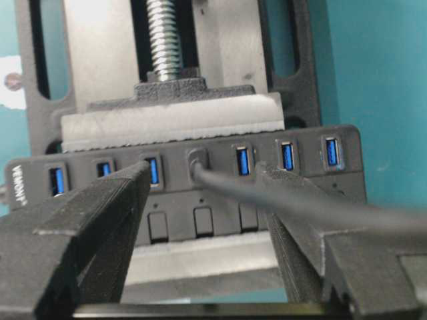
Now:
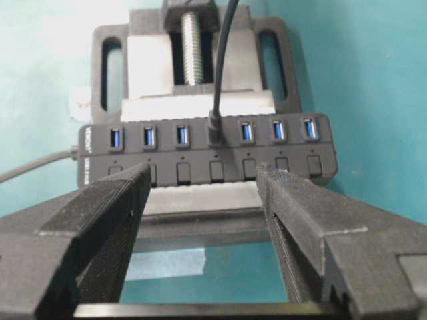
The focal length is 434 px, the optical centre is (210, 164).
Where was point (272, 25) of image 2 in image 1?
out of view
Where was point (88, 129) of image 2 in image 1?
[17, 168]
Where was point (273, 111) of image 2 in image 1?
[281, 126]
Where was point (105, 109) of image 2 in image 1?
[47, 95]
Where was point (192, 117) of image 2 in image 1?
[166, 139]
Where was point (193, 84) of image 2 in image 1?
[165, 77]
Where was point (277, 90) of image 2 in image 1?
[284, 50]
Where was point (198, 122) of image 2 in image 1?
[175, 148]
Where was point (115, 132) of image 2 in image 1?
[57, 170]
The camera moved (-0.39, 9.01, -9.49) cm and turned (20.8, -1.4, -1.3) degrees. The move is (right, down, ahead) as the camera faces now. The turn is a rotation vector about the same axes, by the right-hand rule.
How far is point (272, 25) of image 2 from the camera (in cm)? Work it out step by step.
Match in image 1: out of view, so can't triangulate
Depth: about 37.0 cm
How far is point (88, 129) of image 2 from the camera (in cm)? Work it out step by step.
Match in image 1: (17, 168)
Lens distortion: small
With the camera's turn undone = (17, 168) rotated by (-20.8, 1.4, 1.3) degrees = (15, 328)
Parallax in y = 328 - 129 = 199 px
Pixels from centre = 328 - 164 = 164 px
Depth = (focal length * move down - pixels from centre * move ahead) / parallax = (434 * 9.01 - 164 * (-9.49)) / 199 = (3910.34 - (-1556.36)) / 199 = 5466.7 / 199 = 27.5 cm
